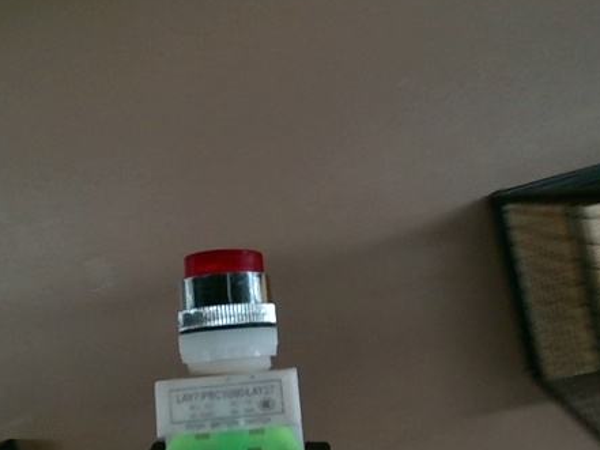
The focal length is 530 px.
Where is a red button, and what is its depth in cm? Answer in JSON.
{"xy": [230, 260], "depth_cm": 14.7}
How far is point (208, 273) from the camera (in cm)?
14.6
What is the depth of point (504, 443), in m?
0.450
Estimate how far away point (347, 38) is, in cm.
42.4
